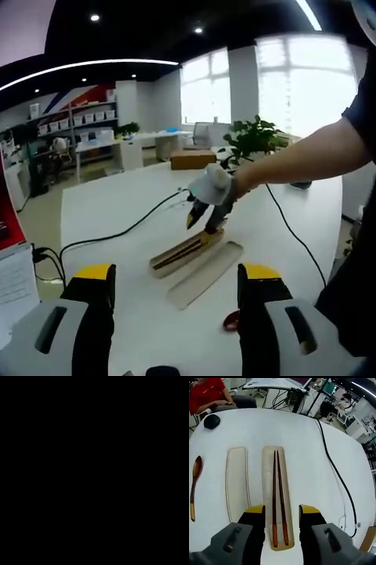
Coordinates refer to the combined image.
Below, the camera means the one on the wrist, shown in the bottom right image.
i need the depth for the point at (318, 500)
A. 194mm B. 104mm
A
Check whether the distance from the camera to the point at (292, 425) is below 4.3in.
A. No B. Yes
A
